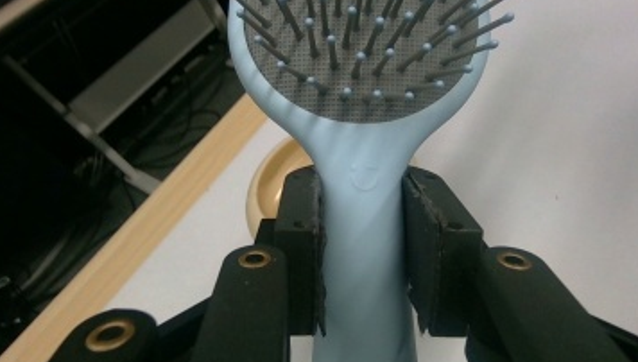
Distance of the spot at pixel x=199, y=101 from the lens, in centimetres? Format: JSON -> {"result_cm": 189.0}
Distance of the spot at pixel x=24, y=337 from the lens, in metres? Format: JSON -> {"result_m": 0.392}
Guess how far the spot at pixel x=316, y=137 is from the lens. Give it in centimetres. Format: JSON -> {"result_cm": 9.8}
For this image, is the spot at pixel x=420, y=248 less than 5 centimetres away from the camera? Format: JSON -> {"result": false}
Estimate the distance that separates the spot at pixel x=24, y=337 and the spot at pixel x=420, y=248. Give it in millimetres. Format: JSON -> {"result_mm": 461}
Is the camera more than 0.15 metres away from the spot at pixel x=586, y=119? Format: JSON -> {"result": true}
